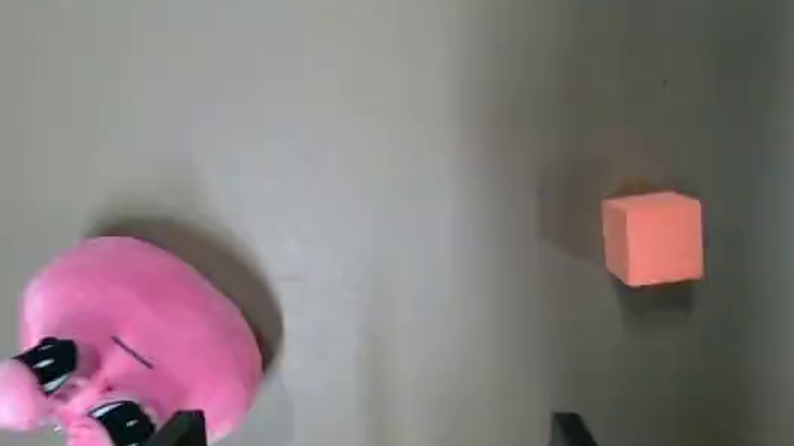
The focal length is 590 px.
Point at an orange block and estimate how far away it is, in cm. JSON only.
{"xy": [653, 231], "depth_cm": 45.6}
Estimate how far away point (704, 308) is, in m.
0.53
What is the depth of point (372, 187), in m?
0.51
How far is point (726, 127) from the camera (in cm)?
49.8
